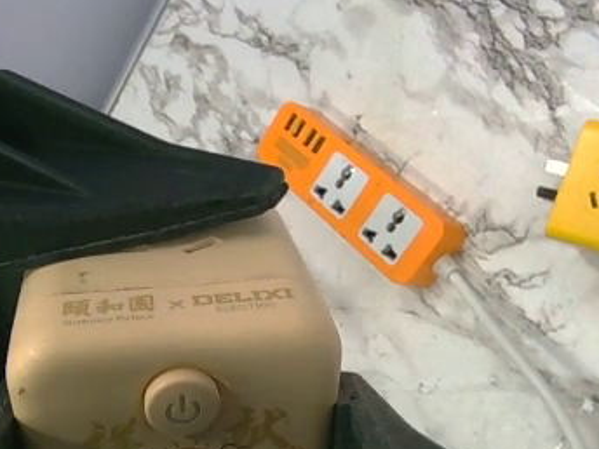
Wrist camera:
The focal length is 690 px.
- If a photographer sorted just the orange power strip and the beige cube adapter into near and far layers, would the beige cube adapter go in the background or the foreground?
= the foreground
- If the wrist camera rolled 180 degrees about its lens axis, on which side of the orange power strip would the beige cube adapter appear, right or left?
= right
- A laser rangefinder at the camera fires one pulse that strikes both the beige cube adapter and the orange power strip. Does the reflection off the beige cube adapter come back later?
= no
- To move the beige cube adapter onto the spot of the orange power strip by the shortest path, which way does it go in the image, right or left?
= right
